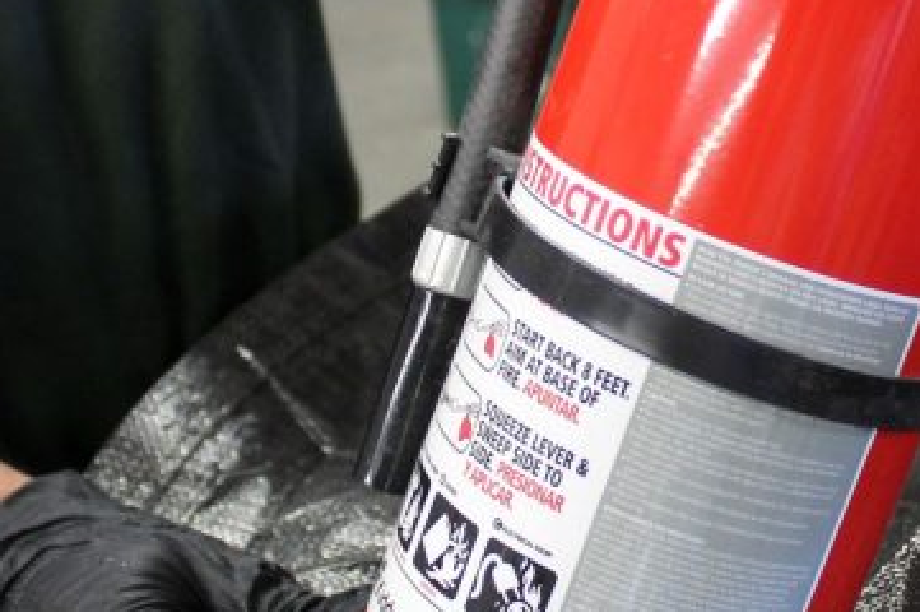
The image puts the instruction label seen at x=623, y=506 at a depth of 64 centimetres.
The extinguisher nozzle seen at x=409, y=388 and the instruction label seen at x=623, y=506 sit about 14 centimetres from each other.
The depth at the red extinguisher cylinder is 63 centimetres.
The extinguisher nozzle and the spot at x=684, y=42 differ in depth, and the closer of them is the spot at x=684, y=42.
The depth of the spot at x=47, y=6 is 109 centimetres.
